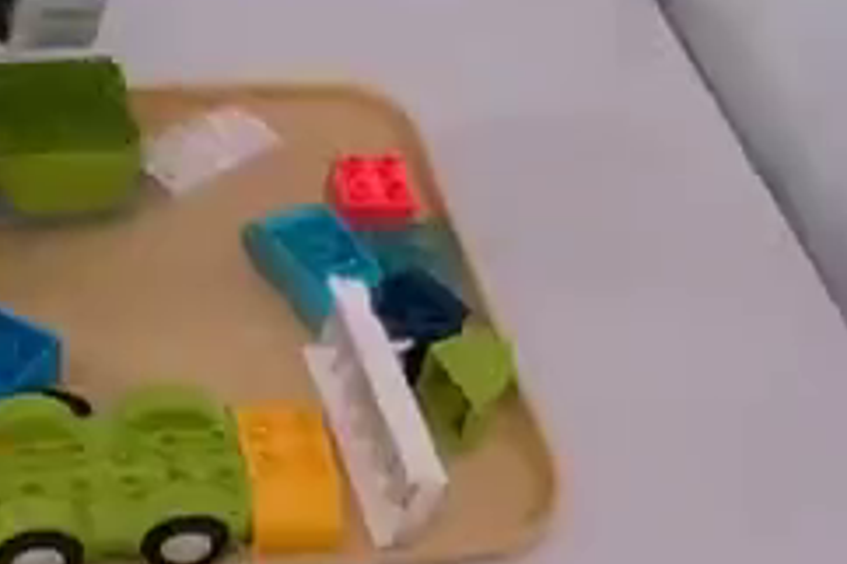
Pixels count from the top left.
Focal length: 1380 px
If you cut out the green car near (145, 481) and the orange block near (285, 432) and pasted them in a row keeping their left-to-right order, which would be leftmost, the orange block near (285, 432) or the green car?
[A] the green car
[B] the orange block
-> [A]
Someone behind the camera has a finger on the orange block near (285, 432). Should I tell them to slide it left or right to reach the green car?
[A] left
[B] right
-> [A]
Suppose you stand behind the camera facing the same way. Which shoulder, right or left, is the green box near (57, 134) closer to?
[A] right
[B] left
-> [B]
